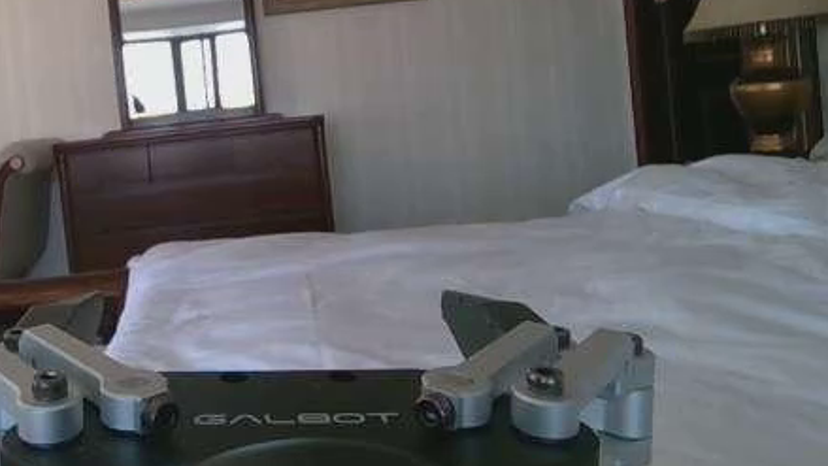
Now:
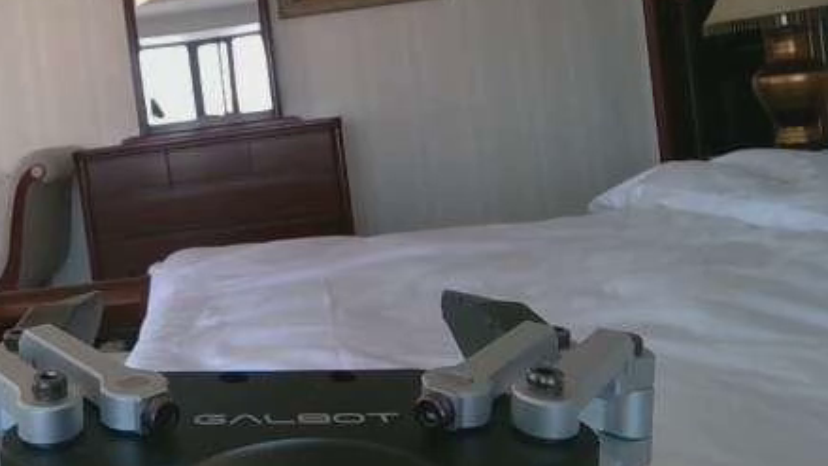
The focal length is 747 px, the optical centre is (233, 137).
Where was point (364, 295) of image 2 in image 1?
[346, 291]
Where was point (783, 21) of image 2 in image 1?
[762, 30]
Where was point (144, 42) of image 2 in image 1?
[127, 37]
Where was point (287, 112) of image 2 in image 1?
[269, 109]
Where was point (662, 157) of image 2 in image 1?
[641, 161]
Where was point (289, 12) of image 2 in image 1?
[274, 9]
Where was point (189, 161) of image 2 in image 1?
[170, 156]
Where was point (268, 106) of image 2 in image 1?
[251, 103]
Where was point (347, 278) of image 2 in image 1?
[329, 274]
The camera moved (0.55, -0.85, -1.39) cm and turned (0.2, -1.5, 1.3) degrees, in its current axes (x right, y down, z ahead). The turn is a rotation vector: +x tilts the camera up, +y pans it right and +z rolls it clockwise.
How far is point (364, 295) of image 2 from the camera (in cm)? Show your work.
Same point in image 1: (346, 291)
Lens distortion: small
Corrected for the turn = (346, 291) rotated by (-0.2, 1.5, -1.3) degrees = (370, 292)
Parallax in x = 370 - 364 = 6 px, too small to triangulate
Depth by eye ≈ 114.2 cm
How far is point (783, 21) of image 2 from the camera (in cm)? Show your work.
Same point in image 1: (762, 30)
Lens distortion: small
Corrected for the turn = (762, 30) rotated by (-0.2, 1.5, -1.3) degrees = (789, 18)
Parallax in x = 789 - 783 = 6 px, too small to triangulate
Depth by eye ≈ 230.7 cm
